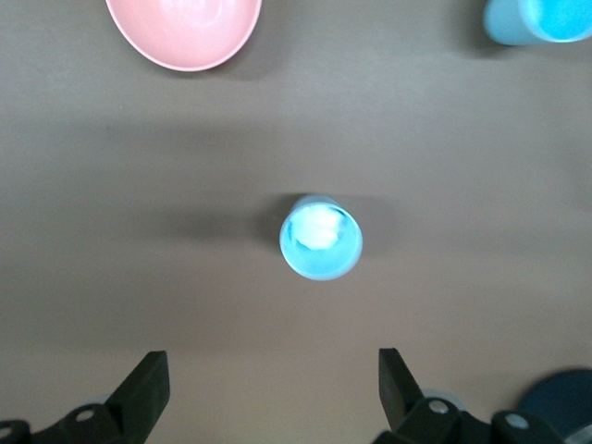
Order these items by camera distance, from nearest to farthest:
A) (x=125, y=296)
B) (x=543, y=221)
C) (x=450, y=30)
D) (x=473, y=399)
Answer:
1. (x=450, y=30)
2. (x=543, y=221)
3. (x=125, y=296)
4. (x=473, y=399)

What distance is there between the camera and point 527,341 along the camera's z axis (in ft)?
1.56

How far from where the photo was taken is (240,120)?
386 millimetres

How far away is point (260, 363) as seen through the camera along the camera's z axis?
48.7 centimetres

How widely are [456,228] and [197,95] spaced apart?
1.084 feet

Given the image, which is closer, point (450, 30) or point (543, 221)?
point (450, 30)

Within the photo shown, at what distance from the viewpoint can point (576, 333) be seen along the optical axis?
47.1 centimetres

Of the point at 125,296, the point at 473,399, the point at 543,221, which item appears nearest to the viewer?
the point at 543,221

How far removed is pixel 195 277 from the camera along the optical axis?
17.53 inches

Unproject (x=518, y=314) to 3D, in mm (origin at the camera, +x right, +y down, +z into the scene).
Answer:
(287, 119, 462)

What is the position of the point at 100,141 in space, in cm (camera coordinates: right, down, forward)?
(-21.9, -9.1, 39.3)

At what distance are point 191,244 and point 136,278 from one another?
0.09 m

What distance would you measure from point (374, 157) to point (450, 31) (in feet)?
0.48

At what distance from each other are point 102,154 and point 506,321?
0.54 meters

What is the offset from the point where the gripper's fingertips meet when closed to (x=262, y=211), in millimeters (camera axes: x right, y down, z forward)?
(-31, -74, 255)

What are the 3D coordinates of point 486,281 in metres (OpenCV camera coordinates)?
(0.236, 0.073, 0.447)

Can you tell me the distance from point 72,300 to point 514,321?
57.5 centimetres

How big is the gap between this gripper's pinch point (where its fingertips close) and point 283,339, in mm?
325

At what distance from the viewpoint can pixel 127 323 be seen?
0.47 meters

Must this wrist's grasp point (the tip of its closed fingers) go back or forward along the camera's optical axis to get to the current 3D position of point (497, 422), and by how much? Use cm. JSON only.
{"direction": "back", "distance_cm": 6.8}

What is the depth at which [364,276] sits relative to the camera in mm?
444

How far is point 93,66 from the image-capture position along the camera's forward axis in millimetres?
369

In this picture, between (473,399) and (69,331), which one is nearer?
(69,331)

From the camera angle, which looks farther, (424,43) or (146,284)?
(146,284)

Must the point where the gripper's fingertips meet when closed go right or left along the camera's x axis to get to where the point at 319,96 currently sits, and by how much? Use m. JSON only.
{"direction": "right", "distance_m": 0.033}

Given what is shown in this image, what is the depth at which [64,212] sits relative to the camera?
1.376 ft

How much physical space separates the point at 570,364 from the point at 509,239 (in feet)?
0.72
